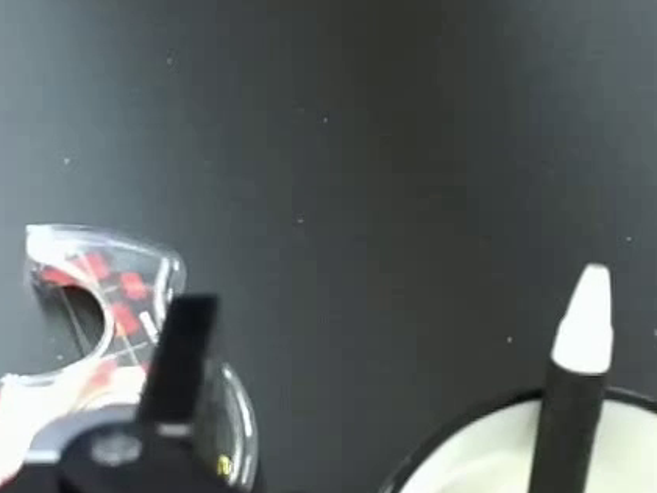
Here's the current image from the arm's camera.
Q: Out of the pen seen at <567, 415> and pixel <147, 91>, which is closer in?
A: The pen seen at <567, 415>
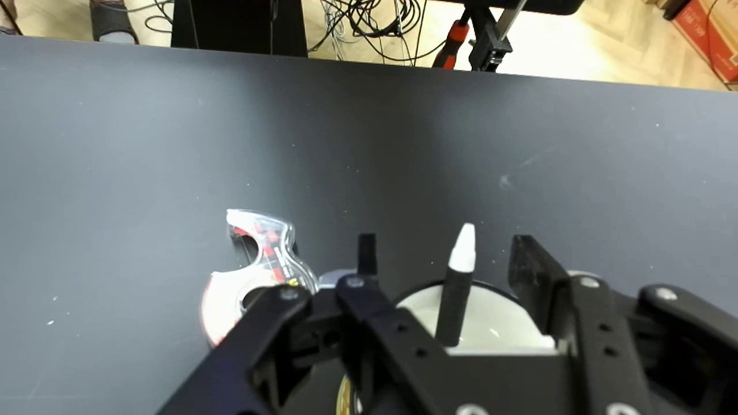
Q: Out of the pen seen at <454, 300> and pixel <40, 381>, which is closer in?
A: The pen seen at <454, 300>
